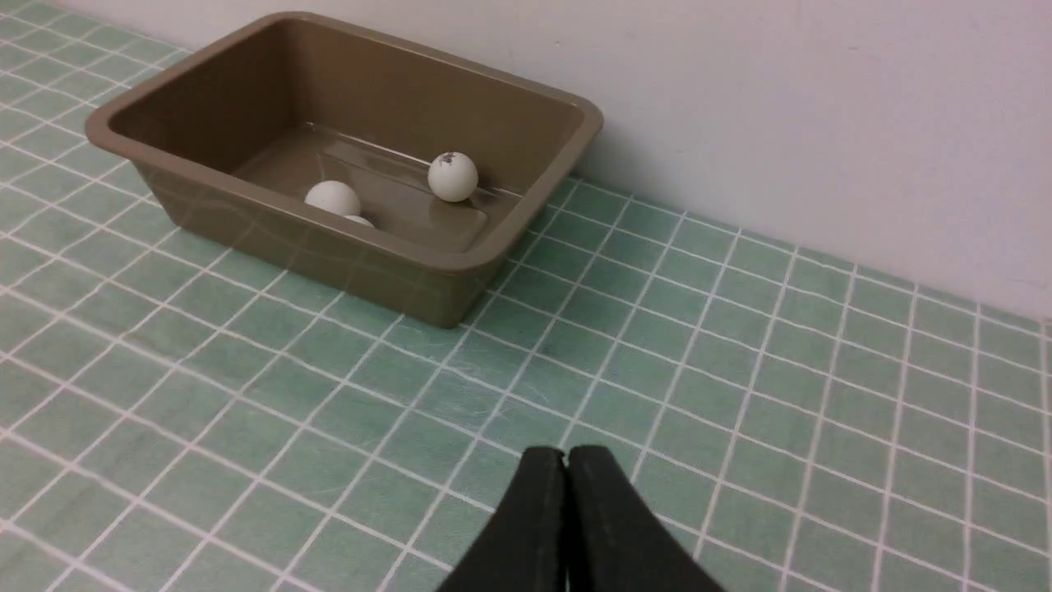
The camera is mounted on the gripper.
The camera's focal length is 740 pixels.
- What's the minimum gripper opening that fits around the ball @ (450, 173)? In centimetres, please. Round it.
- 4 centimetres.
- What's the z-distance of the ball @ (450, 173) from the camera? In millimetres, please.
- 600 millimetres.
